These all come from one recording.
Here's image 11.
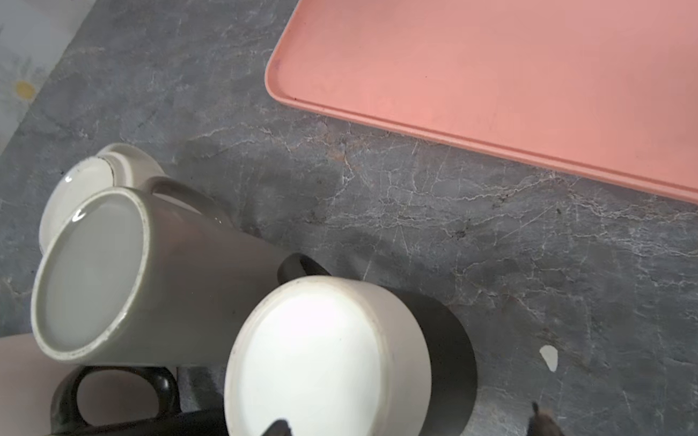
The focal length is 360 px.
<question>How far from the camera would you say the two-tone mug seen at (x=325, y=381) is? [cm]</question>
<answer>12.4 cm</answer>
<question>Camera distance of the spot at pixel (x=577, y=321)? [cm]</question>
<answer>17.4 cm</answer>
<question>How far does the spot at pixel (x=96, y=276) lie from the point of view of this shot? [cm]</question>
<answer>18.4 cm</answer>
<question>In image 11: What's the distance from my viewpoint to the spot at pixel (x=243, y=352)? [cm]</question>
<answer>14.4 cm</answer>
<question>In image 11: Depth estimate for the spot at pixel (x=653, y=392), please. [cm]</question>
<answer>14.9 cm</answer>
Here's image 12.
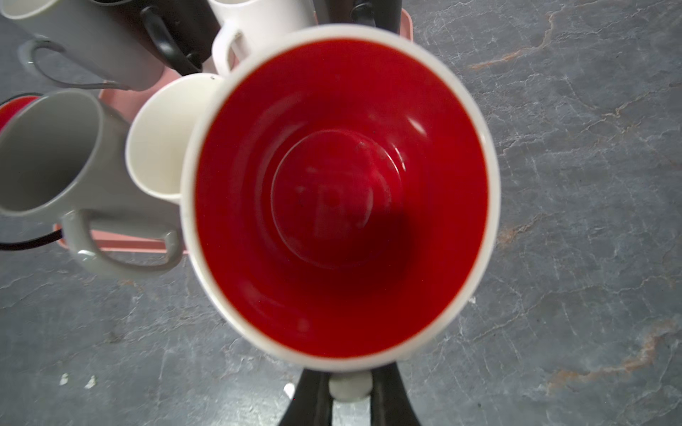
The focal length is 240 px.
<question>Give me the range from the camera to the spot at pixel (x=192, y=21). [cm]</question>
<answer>23.1 cm</answer>
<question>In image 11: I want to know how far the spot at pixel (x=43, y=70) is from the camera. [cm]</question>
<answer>59.7 cm</answer>
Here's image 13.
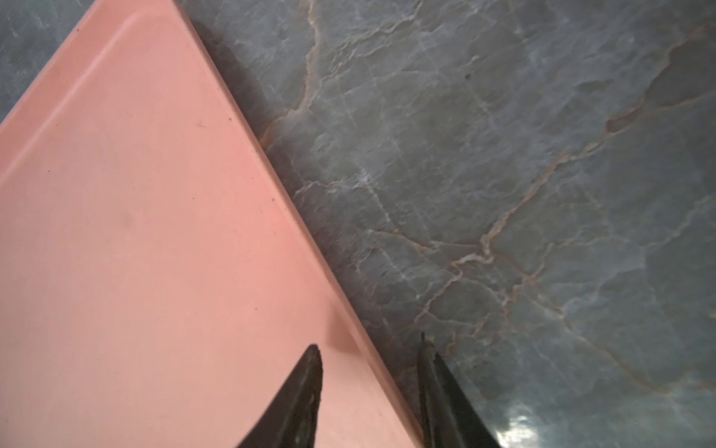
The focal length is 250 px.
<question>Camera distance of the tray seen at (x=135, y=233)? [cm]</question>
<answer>13.1 cm</answer>
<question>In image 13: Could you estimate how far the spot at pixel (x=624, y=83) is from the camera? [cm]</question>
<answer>8.1 cm</answer>
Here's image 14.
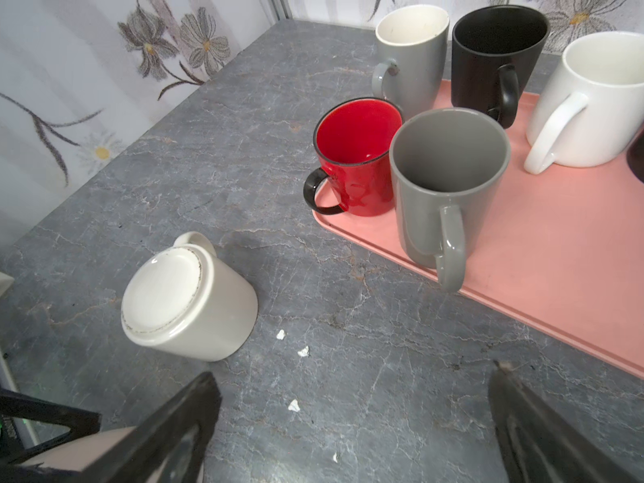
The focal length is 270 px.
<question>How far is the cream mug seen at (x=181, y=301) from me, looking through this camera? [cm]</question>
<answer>22.9 cm</answer>
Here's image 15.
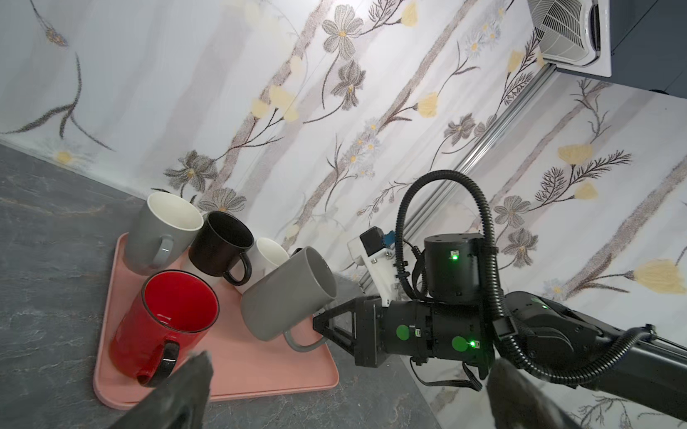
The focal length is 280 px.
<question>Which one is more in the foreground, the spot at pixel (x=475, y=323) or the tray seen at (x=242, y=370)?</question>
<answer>the spot at pixel (x=475, y=323)</answer>
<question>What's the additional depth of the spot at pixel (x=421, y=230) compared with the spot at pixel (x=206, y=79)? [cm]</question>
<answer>46.7 cm</answer>
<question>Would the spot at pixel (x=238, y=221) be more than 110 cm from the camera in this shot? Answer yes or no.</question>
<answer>no</answer>
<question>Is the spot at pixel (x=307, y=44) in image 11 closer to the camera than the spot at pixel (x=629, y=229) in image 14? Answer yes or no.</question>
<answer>no</answer>
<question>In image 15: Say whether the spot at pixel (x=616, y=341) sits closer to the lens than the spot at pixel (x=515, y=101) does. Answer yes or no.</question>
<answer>yes</answer>
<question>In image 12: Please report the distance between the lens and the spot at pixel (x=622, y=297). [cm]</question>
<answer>18.3 cm</answer>
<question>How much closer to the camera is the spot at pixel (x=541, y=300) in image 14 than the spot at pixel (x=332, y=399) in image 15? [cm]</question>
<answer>28.6 cm</answer>
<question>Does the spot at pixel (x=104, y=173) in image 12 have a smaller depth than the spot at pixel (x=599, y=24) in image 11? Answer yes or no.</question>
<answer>yes</answer>
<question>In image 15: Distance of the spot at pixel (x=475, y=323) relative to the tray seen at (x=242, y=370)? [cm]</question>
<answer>33.7 cm</answer>
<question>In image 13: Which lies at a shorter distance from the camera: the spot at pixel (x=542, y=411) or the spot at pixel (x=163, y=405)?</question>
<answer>the spot at pixel (x=542, y=411)</answer>
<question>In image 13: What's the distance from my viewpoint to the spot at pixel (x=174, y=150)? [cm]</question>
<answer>12.4 cm</answer>
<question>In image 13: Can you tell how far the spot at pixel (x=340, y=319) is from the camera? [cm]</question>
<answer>10.3 cm</answer>
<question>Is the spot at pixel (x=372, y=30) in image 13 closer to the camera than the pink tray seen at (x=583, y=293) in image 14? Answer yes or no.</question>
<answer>yes</answer>
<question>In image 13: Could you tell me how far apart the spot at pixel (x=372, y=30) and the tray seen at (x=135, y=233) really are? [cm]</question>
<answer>14.8 cm</answer>
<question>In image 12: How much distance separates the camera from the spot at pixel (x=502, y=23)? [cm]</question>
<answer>26.4 cm</answer>
